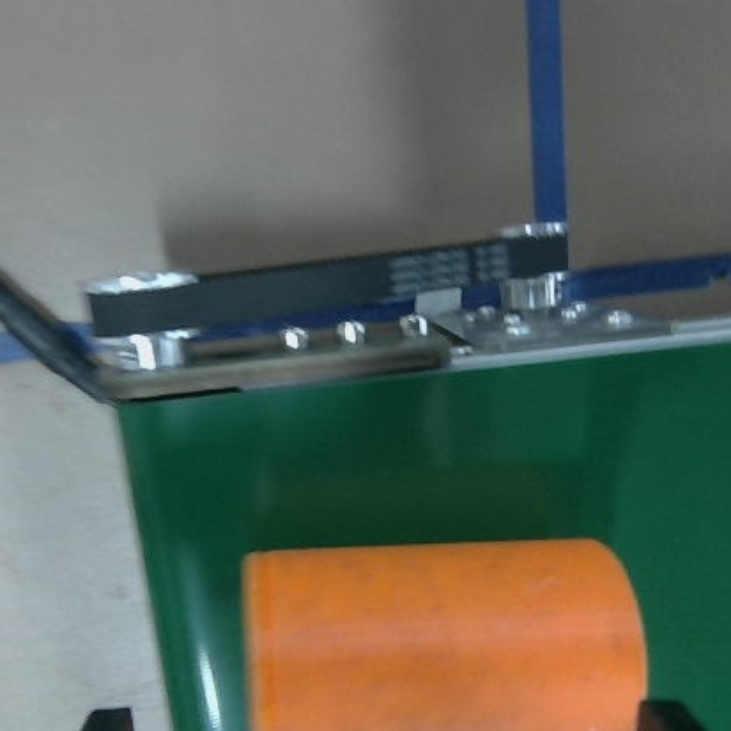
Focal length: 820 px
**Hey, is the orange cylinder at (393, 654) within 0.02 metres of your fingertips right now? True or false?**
False.

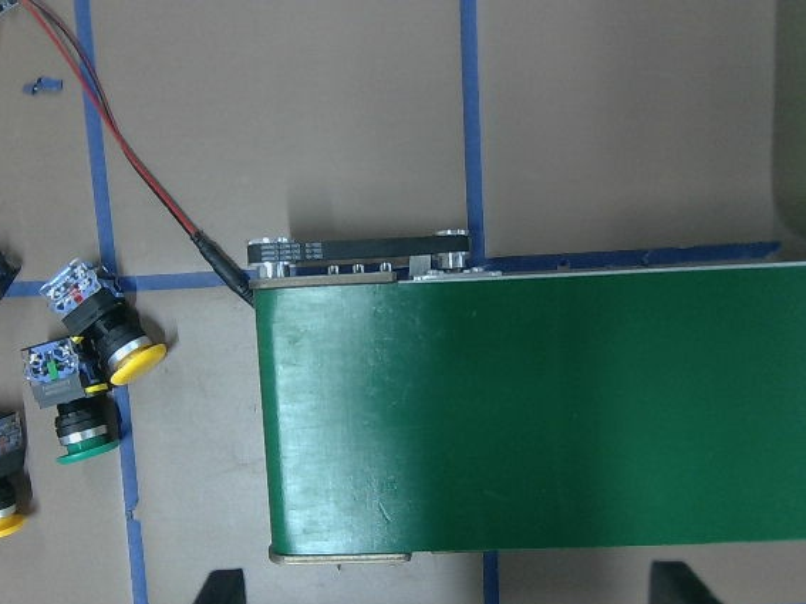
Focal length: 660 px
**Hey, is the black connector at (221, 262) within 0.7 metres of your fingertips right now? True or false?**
True.

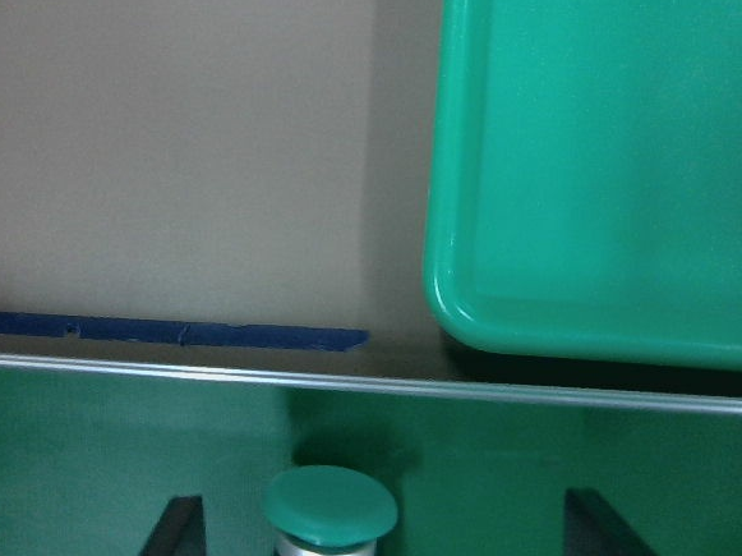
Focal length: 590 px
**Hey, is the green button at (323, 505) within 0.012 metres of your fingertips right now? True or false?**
False.

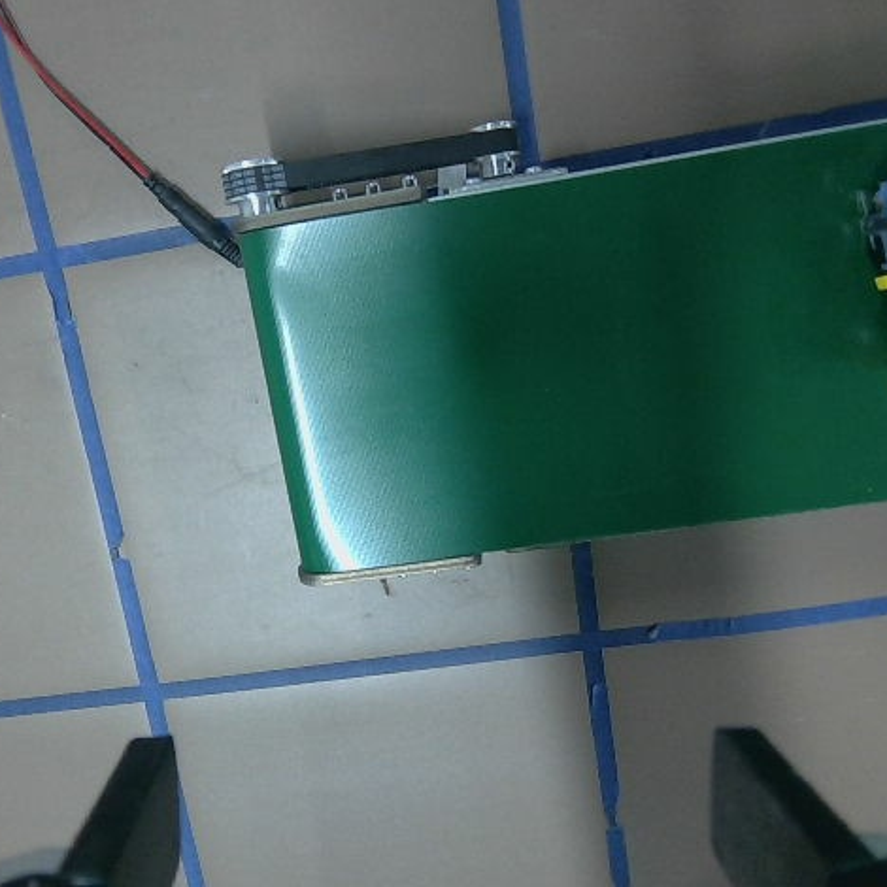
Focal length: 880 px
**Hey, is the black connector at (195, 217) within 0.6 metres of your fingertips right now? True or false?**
True.

